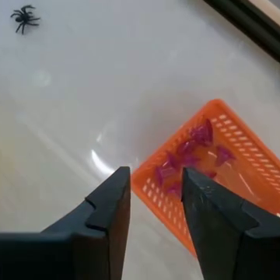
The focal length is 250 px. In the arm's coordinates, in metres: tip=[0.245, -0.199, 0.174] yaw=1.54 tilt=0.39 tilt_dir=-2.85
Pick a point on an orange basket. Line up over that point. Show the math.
Orange basket: at (232, 167)
Where the gripper would land: (168, 158)
Error right in the picture: about 0.068 m
Error up in the picture: about -0.010 m
Picture right, in the arm's axes = (cos(yaw), sin(yaw)) = (cos(1.54), sin(1.54)) = (0.031, 1.000)
Picture up, in the arm's axes = (-sin(yaw), cos(yaw)) = (-1.000, 0.031)
Move = error right * picture right + error up * picture up = 0.068 * (0.031, 1.000) + (-0.010) * (-1.000, 0.031) = (0.012, 0.068) m
New position = tip + move = (0.245, -0.199) + (0.012, 0.068) = (0.257, -0.131) m
Distance to move = sqrt(0.012^2 + 0.068^2) = 0.069 m
Lined up before moving (within 0.02 m)? 0.069 >= 0.02, so no
